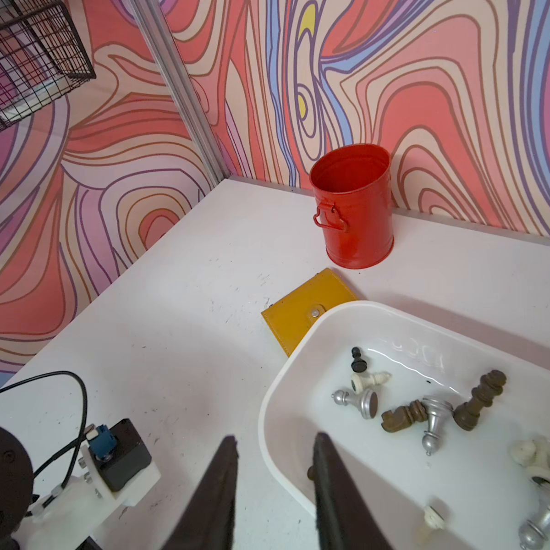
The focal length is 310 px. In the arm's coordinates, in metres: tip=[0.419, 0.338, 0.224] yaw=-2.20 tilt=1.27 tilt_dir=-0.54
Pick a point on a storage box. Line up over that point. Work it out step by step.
Storage box: at (281, 381)
Where the gripper would land: (352, 548)
Offset right in the picture ≈ -0.040 m
Offset up in the picture ≈ 0.103 m
Picture right, in the arm's axes = (cos(yaw), sin(yaw)) = (cos(-2.20), sin(-2.20)) = (-0.589, -0.808)
Picture up, in the arm's axes = (-sin(yaw), cos(yaw)) = (0.808, -0.589)
Move = offset right × picture right + offset up × picture up = -0.040 × (-0.589, -0.808) + 0.103 × (0.808, -0.589) = (0.107, -0.028) m
Target = tip + move = (0.419, 0.338) + (0.107, -0.028) = (0.526, 0.310) m
Distance to move = √(0.107² + (-0.028)²) = 0.111 m
Lined up already (within 0.02 m)? 0.111 ≥ 0.02, so no
